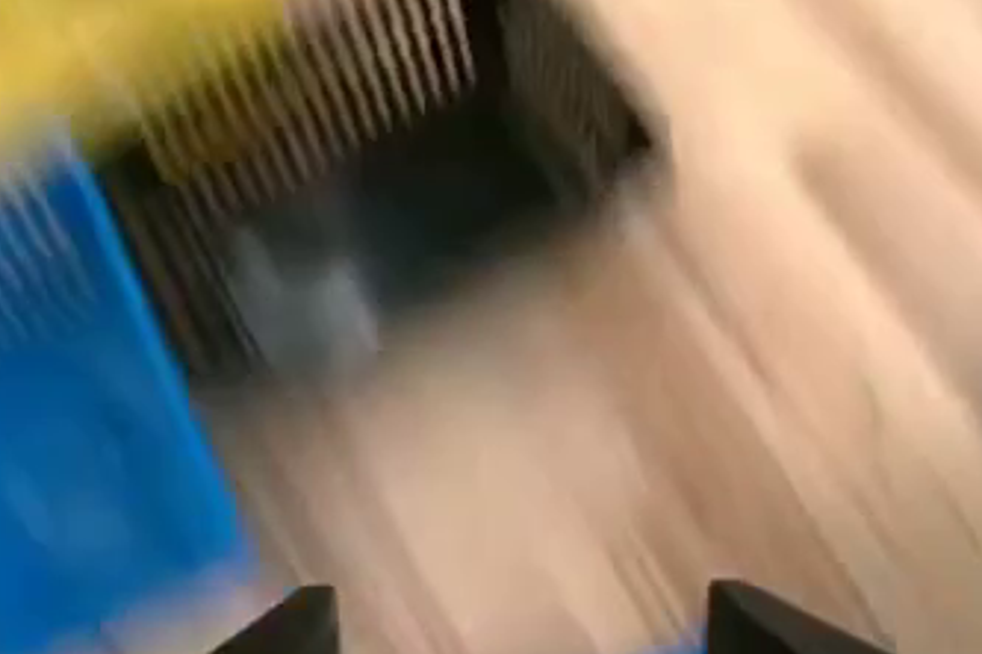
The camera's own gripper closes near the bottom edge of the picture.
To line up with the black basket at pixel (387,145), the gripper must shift left.
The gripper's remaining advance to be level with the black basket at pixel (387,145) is 0.254 m.
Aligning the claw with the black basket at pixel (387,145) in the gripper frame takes 0.031 m to the left and 0.041 m up.
